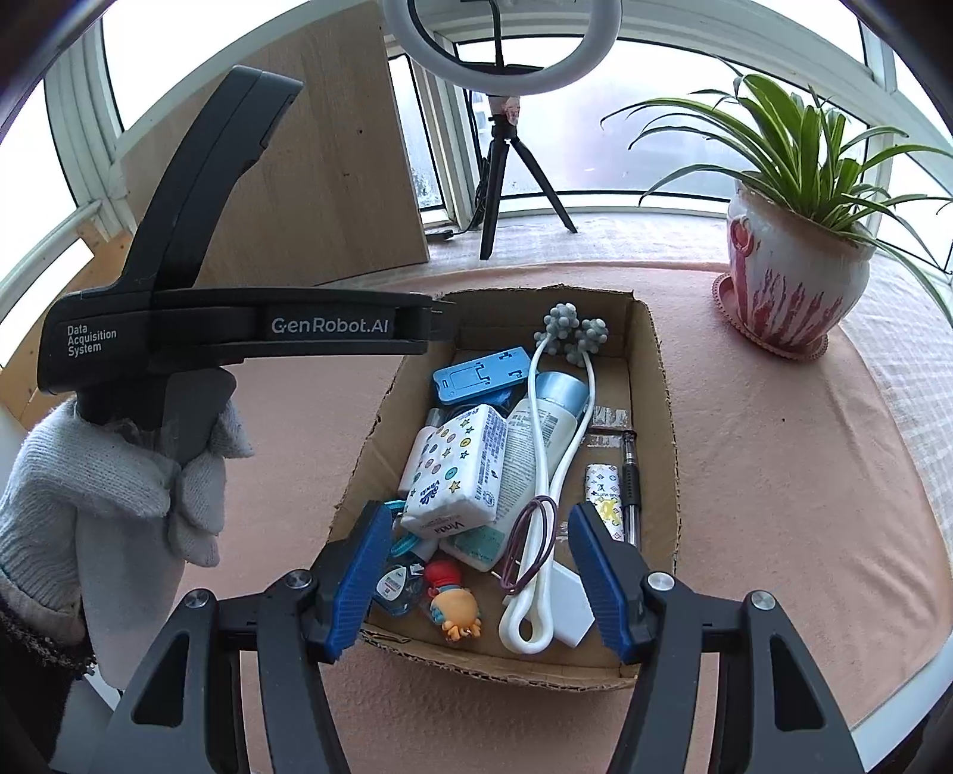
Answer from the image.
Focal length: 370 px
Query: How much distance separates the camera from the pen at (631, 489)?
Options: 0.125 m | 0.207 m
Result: 0.207 m
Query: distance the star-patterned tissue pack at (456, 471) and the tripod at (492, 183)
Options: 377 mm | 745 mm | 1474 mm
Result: 377 mm
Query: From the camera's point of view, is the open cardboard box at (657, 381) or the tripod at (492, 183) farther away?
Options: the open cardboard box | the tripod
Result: the tripod
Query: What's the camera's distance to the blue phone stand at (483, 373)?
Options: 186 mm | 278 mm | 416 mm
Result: 278 mm
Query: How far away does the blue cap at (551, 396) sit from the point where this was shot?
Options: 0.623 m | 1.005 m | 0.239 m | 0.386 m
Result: 0.239 m
